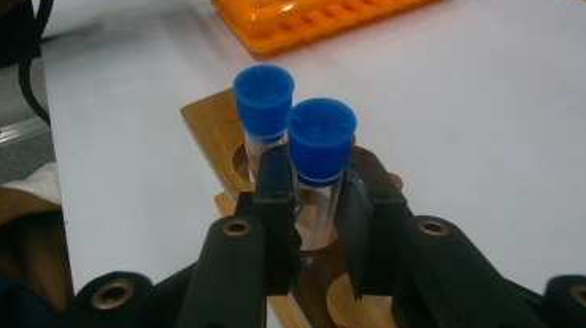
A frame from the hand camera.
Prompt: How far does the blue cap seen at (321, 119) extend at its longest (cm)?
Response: 1.9 cm

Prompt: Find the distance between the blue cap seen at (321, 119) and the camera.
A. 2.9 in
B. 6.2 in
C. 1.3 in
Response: A. 2.9 in

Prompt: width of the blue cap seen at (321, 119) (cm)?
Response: 1.2 cm

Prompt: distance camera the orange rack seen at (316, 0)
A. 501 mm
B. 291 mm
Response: B. 291 mm

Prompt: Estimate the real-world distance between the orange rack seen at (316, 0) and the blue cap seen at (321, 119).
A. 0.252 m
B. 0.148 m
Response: A. 0.252 m

